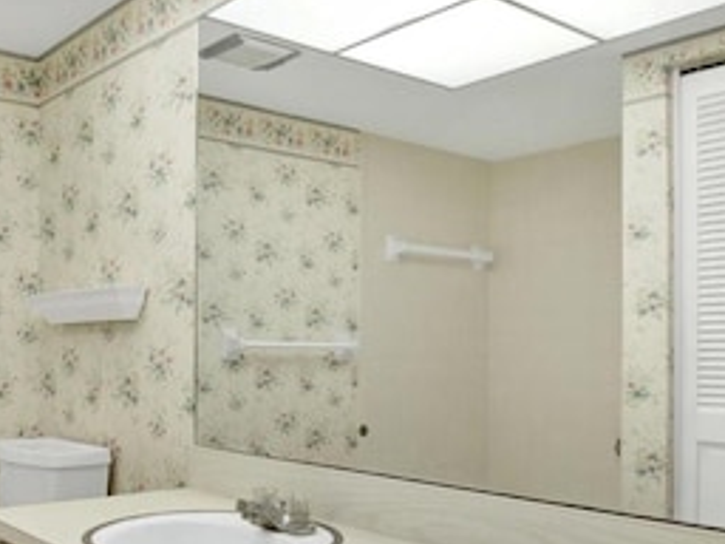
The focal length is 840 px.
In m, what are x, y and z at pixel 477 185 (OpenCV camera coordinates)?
(0.19, -0.15, 1.58)

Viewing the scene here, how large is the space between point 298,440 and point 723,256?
3.13ft

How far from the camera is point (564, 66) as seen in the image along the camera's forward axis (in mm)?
1514

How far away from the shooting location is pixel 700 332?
4.34 feet

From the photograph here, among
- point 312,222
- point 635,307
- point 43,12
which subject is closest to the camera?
point 635,307

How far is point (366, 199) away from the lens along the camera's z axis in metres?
1.80

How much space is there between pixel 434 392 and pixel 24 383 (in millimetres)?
1714

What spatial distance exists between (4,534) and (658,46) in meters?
1.44

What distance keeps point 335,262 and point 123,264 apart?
84 cm

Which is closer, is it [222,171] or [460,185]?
[460,185]

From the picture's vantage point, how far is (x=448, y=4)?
1785 millimetres

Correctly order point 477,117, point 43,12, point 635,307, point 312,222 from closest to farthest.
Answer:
point 635,307 → point 477,117 → point 312,222 → point 43,12

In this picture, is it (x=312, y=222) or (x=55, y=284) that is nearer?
(x=312, y=222)

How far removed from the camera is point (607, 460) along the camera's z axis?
137cm

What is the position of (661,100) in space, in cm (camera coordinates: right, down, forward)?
(42, -24, 139)

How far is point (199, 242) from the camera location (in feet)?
7.03

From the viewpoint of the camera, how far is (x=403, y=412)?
1.68m

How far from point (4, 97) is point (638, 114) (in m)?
2.17

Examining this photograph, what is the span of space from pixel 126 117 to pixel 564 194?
1.43 m

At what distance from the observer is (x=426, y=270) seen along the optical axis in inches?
65.9

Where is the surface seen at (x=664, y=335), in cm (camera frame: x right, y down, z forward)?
(43, 10, 136)

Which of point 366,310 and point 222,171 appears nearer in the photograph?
point 366,310
